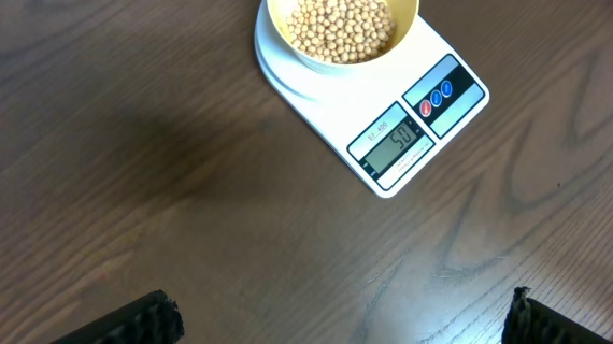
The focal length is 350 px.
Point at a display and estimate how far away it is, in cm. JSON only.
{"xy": [400, 139], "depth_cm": 32.7}
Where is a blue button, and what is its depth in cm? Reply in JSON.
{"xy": [445, 87], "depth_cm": 33.6}
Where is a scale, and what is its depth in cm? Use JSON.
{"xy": [388, 112], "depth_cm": 32.7}
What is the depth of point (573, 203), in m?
0.35
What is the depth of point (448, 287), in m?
0.33
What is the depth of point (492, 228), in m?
0.34
